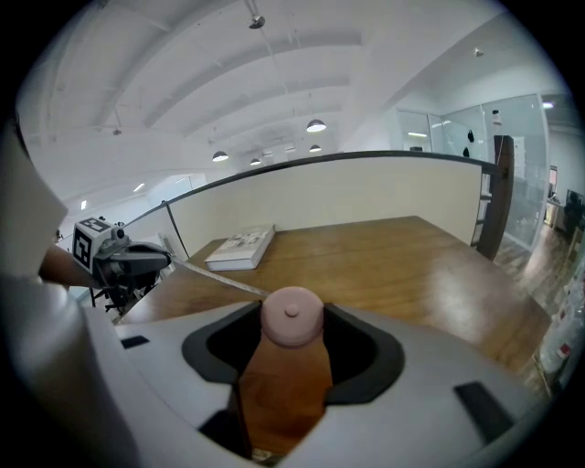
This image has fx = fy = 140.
(1) Looking at this photo, what's the depth of the small round pink tape measure near (292,315) (mm)? Answer in JSON.
Solution: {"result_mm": 100}
(2) What is the depth value of the surface at (367,263) (mm)? Answer in JSON.
Solution: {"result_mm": 299}
(3) Would you say the surface at (399,129) is behind the surface at (187,204), depth-wise, from the camera's view? Answer in JSON.
Solution: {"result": true}
(4) Report the depth value at the surface at (338,133). In mm, please. Answer in JSON.
Solution: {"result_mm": 4076}
(5) How long would a straight line from the surface at (347,166) to the small round pink tape measure near (292,315) be (mm)? Answer in JSON.
Solution: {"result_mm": 533}
(6) How far does the surface at (248,178) lie from the point of view of this shot (mm)? Answer in JSON.
Solution: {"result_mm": 530}
(7) I want to know how far the surface at (330,188) is from the camera. In mm, please. Answer in JSON.
Solution: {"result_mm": 511}
